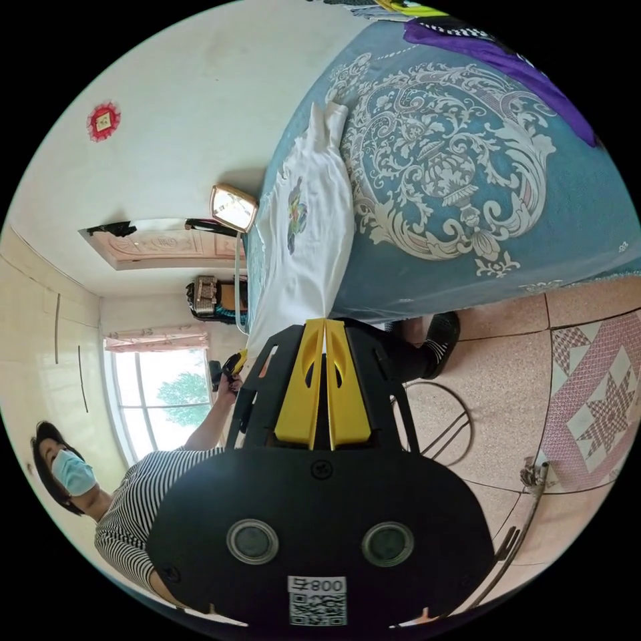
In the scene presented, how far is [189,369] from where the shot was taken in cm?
288.9

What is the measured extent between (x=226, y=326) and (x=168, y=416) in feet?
7.30

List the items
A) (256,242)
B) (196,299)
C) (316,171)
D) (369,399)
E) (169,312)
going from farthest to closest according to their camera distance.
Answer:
(169,312) > (196,299) > (256,242) > (316,171) > (369,399)

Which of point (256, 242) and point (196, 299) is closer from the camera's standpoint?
point (256, 242)

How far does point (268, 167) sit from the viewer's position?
0.85m

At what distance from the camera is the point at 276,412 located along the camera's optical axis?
0.07 m

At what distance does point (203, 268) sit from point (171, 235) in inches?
28.55

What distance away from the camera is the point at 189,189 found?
859 mm

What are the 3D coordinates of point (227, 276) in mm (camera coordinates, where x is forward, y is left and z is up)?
(2456, 1392, 729)

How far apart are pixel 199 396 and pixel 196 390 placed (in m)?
0.12

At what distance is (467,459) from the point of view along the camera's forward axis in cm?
57.4

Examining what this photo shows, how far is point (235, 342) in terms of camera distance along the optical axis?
3123mm

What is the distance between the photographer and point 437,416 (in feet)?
2.46

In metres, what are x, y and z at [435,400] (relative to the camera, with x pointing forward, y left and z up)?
(0.770, -0.541, -0.356)

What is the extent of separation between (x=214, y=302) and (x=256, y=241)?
166.2 cm

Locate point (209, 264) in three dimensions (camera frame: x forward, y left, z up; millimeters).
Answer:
(2086, 1462, 795)

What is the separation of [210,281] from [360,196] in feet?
8.74

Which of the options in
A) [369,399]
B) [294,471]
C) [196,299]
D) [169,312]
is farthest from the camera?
[169,312]

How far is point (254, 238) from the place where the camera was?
112.2 centimetres

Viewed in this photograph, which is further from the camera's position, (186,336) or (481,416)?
(186,336)

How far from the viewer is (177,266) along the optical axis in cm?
187.2

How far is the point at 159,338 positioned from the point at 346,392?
370.4 cm

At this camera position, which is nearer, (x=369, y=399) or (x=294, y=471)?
(x=294, y=471)
